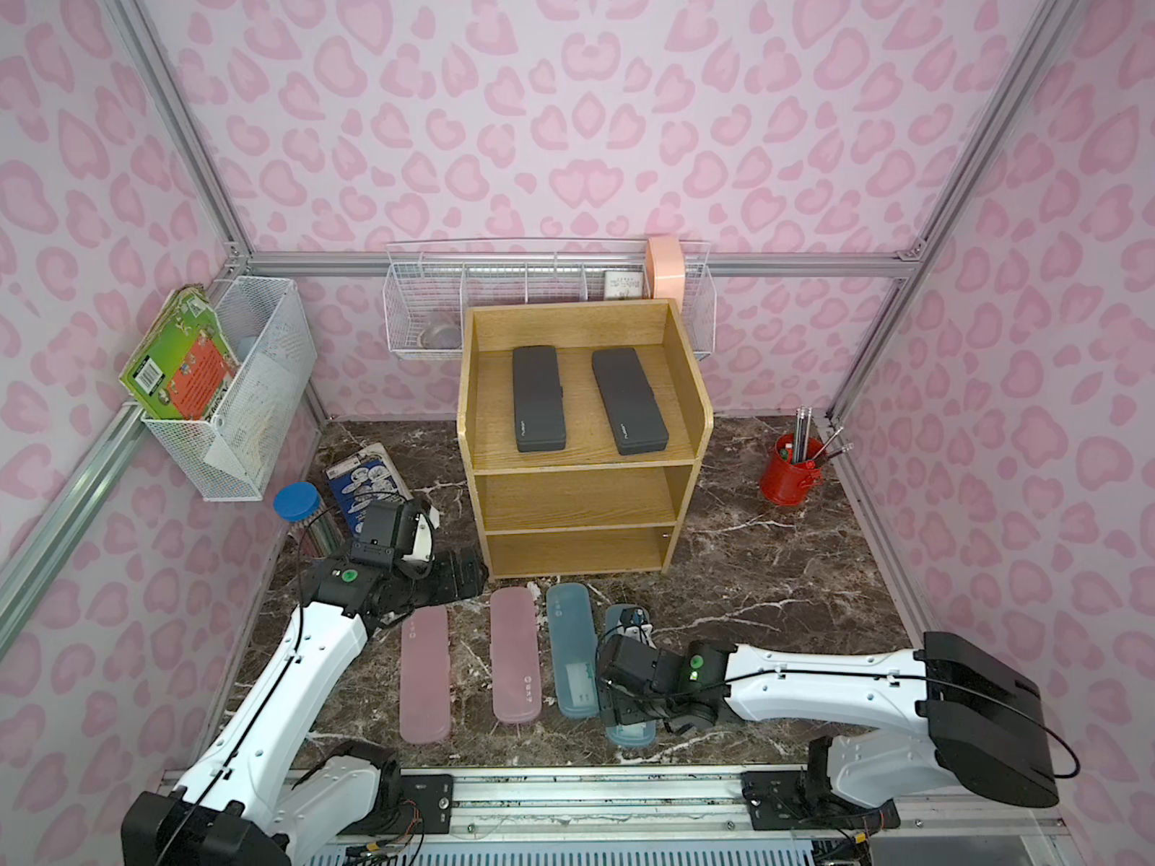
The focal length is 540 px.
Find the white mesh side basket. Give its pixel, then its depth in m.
(231, 454), 0.736 m
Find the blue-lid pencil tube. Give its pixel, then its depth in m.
(314, 532), 0.875 m
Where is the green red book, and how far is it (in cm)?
(182, 364), 73.3 cm
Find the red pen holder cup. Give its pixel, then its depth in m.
(791, 471), 1.027 m
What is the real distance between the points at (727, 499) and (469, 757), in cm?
66.4
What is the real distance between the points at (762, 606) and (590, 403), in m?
0.478
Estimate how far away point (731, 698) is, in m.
0.546
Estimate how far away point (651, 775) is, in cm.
78.3
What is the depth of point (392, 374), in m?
1.190
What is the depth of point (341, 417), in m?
1.274
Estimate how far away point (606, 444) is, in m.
0.752
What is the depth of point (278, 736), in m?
0.432
